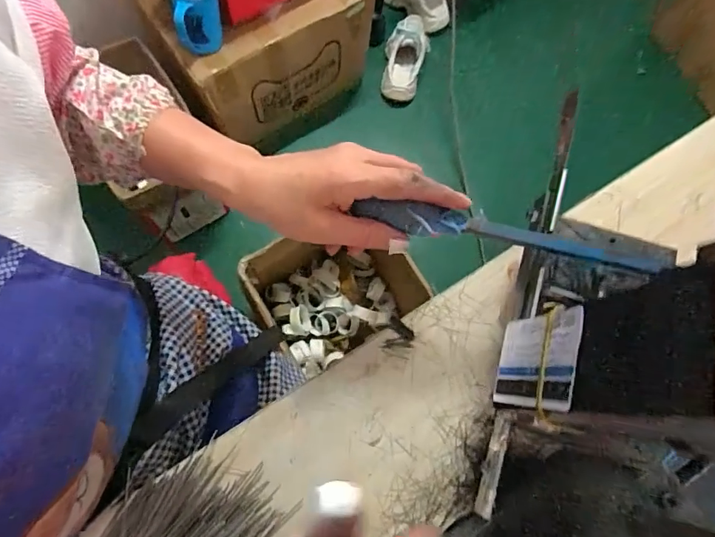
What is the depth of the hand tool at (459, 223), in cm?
30.4
